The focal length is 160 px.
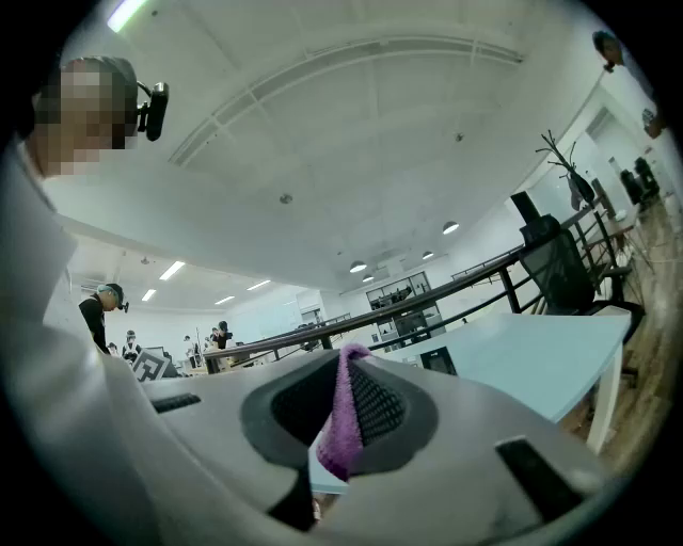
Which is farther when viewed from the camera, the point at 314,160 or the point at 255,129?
the point at 314,160

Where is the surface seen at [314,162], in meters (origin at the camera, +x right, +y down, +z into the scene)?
(-0.487, -1.835, 2.486)

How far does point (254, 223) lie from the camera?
2912mm

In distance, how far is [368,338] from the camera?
6.742 m

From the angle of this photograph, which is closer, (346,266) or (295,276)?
(295,276)

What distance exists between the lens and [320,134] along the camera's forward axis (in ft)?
6.854

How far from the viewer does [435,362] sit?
1.402 ft

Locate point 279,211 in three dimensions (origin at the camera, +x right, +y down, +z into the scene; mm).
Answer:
(-1338, -1195, 3177)

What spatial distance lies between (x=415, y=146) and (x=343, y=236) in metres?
2.882

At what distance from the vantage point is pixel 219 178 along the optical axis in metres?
2.053

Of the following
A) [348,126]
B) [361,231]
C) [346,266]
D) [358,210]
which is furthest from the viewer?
[346,266]

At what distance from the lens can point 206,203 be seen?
201.7cm

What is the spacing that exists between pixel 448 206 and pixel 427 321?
5173mm

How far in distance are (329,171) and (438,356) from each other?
3.150 m

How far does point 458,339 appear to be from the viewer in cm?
66.8

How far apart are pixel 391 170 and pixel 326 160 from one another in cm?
139.5

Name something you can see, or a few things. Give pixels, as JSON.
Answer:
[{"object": "cloth", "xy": [344, 421]}]

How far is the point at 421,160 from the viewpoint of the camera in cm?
277.5
